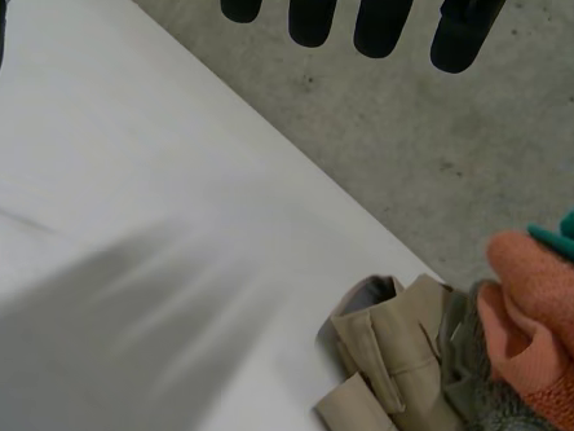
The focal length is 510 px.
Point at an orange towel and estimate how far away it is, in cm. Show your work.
Position in the image: (529, 359)
Endpoints: (533, 408), (573, 362)
Span in pixels = sqrt((573 - 533)^2 + (408 - 362)^2) = 61 px
True span: about 2.5 cm
Distance = focal length * true span / span in pixels = 510 * 2.5 / 61 = 20.9 cm
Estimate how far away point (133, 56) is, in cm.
52.3
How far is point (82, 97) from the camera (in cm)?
37.3
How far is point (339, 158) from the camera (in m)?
0.676
